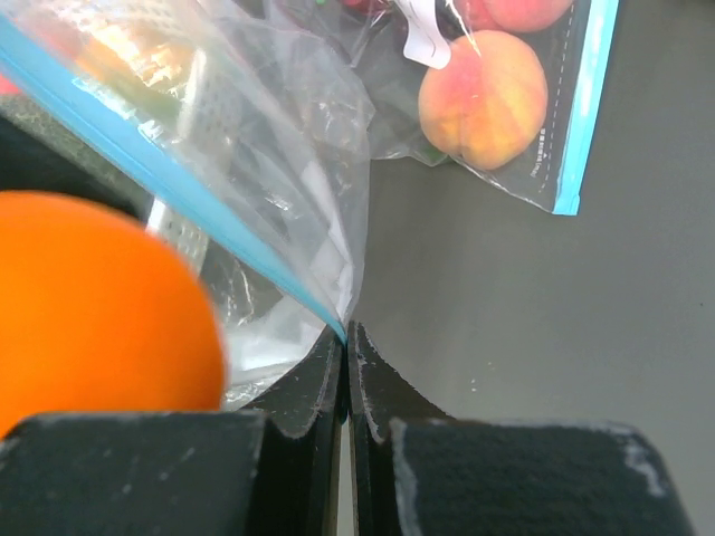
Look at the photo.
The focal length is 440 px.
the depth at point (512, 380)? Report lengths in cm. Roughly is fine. 27
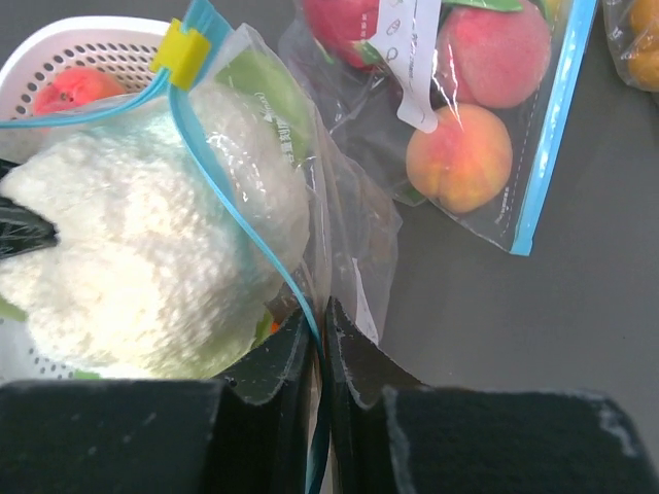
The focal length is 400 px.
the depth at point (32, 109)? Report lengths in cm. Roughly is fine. 36
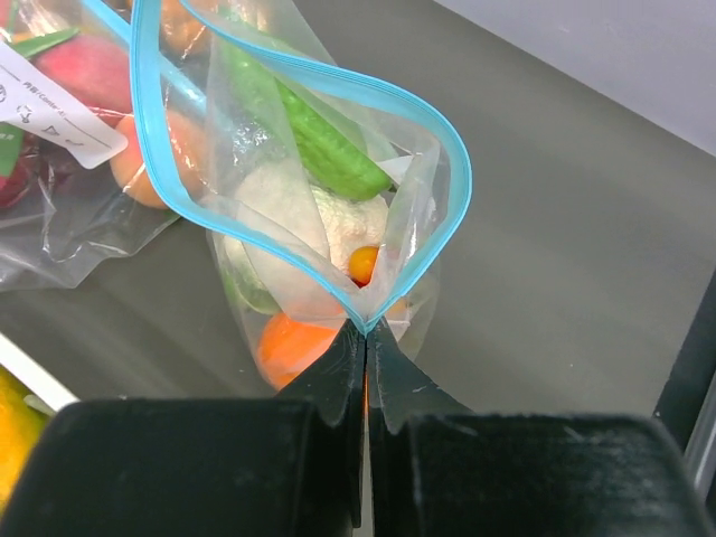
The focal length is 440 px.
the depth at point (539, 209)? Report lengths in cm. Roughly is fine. 39
